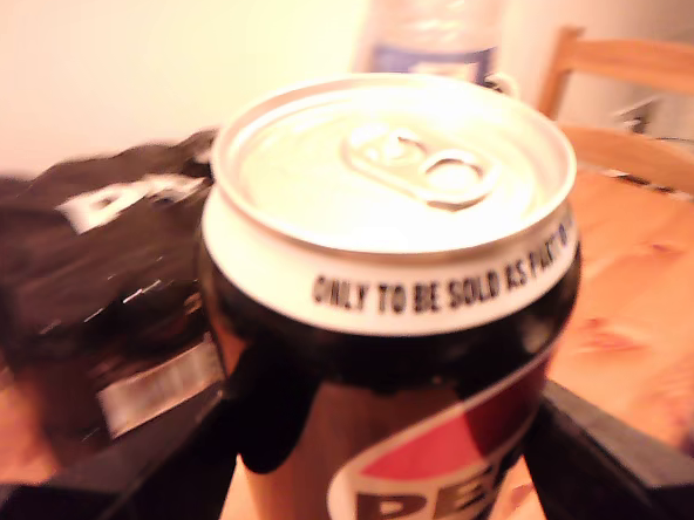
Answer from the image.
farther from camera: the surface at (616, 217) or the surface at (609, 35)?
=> surface at (609, 35)
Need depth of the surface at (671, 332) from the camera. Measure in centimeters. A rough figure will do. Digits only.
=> 45
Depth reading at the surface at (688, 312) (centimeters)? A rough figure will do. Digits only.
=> 48
